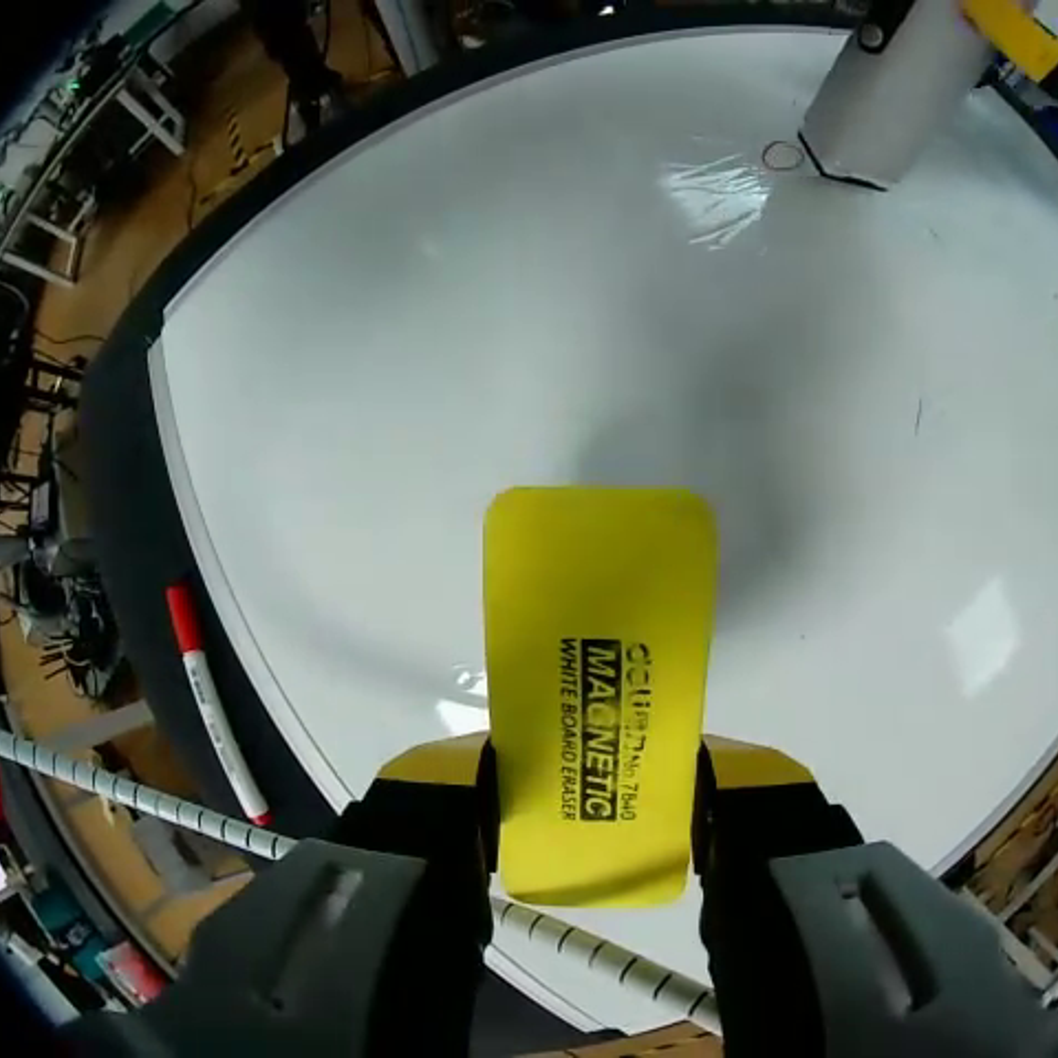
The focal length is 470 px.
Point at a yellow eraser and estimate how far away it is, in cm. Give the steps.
Position in the image: (600, 574)
Endpoints: (490, 696), (702, 696)
Apparent size = 702 − 490 = 212 px
True size ≈ 4.7 cm
Depth = focal length × true size / apparent size = 470 × 4.7 / 212 = 10.4 cm
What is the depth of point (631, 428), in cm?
17.9
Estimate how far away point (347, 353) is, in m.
0.179
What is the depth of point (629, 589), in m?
0.098
